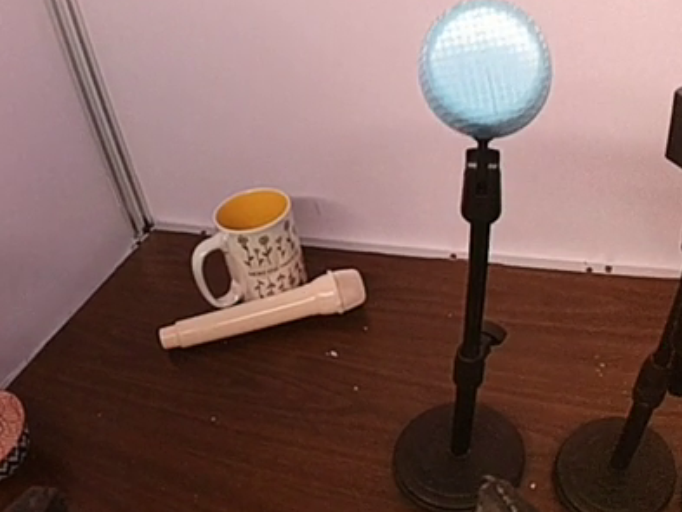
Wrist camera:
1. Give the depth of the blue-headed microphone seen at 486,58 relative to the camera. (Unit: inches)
5.9 in
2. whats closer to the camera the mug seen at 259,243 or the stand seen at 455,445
The stand
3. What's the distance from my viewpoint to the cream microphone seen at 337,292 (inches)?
24.6 in
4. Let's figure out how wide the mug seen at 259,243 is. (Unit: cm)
11.5 cm
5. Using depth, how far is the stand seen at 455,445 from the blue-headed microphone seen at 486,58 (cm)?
38.3 cm
